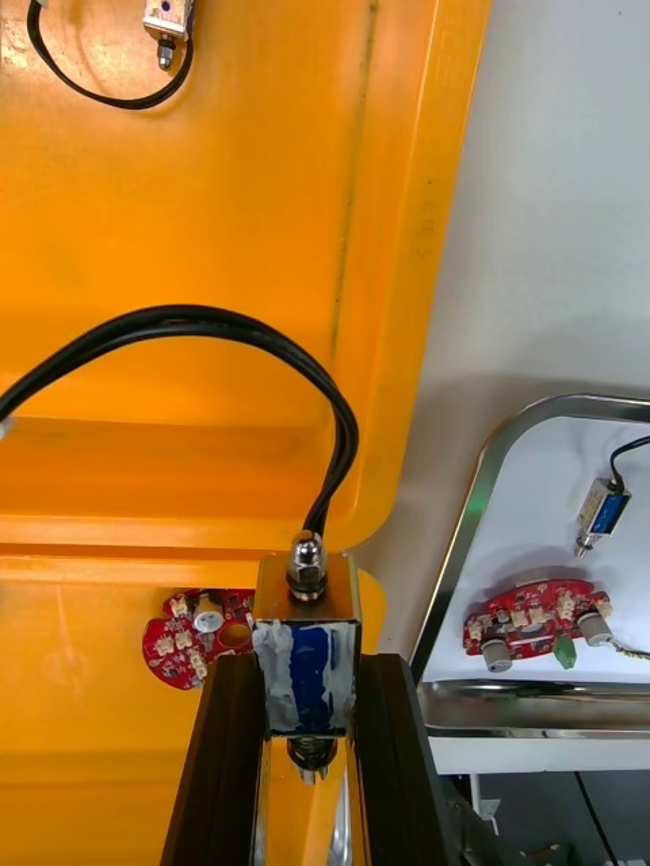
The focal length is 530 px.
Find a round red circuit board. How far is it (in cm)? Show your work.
Location: (528, 620)
Opposite edges: (463, 637), (609, 601)
Span in the image = sqrt((609 - 463)**2 + (637 - 601)**2) = 150 px
Actual span ~ 9.1 cm
Depth = focal length * actual span / span in the image = 530 * 9.1 / 150 = 32.2 cm
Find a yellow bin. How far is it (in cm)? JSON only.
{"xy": [321, 179], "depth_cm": 21.2}
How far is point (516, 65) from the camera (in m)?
0.200
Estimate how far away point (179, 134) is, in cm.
20.0
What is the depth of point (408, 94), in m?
0.151
